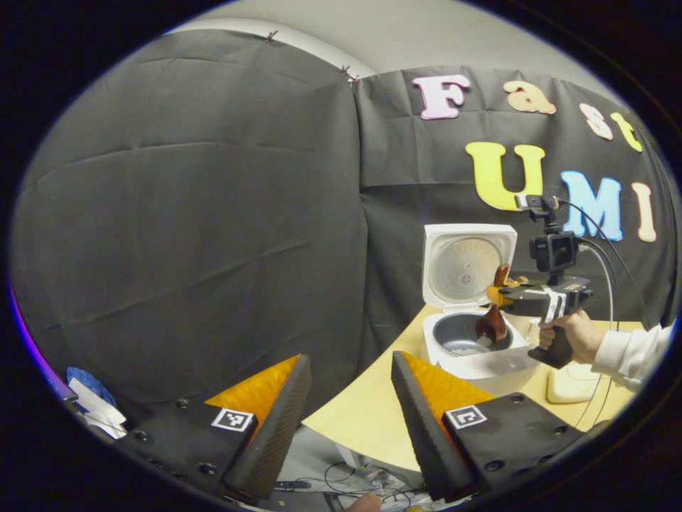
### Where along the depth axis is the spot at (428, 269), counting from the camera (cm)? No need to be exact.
55

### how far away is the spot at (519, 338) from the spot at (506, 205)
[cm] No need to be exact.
65

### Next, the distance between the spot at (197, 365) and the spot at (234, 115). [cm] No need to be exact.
90

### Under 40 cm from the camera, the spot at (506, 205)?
No

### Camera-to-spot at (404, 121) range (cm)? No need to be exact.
92

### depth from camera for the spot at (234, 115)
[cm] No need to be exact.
55

